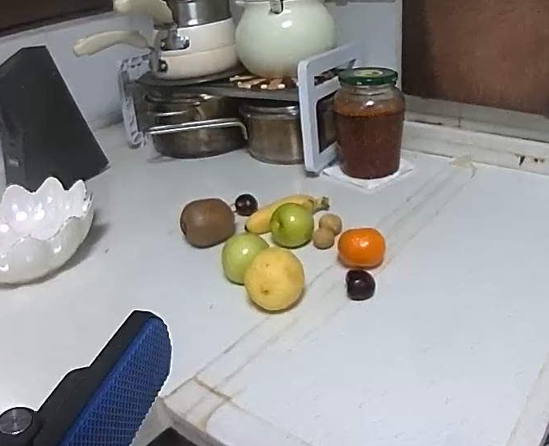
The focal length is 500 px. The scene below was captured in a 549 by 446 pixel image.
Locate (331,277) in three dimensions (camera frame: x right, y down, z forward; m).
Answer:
(0.056, 0.054, 0.497)

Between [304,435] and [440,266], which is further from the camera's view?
[440,266]

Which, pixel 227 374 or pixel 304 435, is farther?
pixel 227 374

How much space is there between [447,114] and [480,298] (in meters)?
0.389

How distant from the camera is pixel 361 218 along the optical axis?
1.969 ft

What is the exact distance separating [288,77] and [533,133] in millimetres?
374

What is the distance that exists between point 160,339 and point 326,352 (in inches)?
12.23

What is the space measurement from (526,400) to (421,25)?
1.785 feet

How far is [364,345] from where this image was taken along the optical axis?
40.5 centimetres

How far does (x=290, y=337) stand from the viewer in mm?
425

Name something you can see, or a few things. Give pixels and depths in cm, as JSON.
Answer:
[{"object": "jar", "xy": [368, 132], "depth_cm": 65.5}]

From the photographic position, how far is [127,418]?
0.096 metres

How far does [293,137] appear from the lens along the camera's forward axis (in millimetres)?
755

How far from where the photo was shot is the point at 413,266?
0.497 metres

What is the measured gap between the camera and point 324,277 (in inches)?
19.63

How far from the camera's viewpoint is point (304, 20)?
0.684 meters

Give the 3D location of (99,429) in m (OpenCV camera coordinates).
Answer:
(-0.034, 0.039, 0.085)

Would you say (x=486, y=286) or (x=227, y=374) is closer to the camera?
(x=227, y=374)
